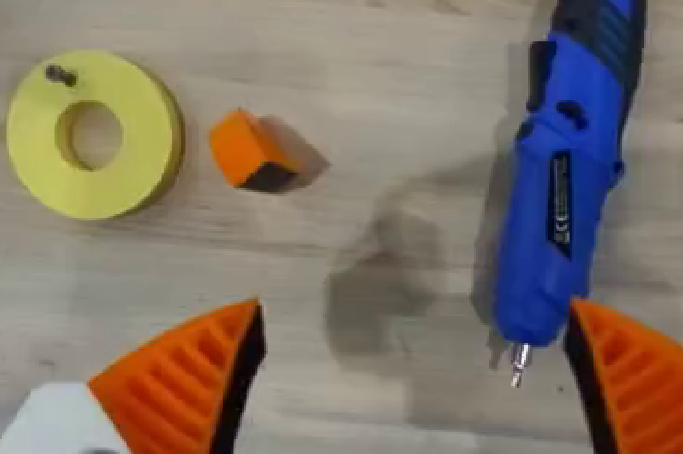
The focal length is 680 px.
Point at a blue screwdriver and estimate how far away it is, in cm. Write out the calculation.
Location: (584, 61)
Opposite edges: (516, 159), (622, 176)
Apparent span = √((622 − 516)² + (176 − 159)²) = 107 px
Actual span ≈ 5.4 cm
Distance = focal length × actual span ÷ apparent span = 680 × 5.4 ÷ 107 = 34.3 cm
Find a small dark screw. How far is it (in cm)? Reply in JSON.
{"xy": [59, 74], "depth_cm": 35.2}
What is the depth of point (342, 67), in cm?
36.7
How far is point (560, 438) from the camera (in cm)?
38.2
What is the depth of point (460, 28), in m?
0.364
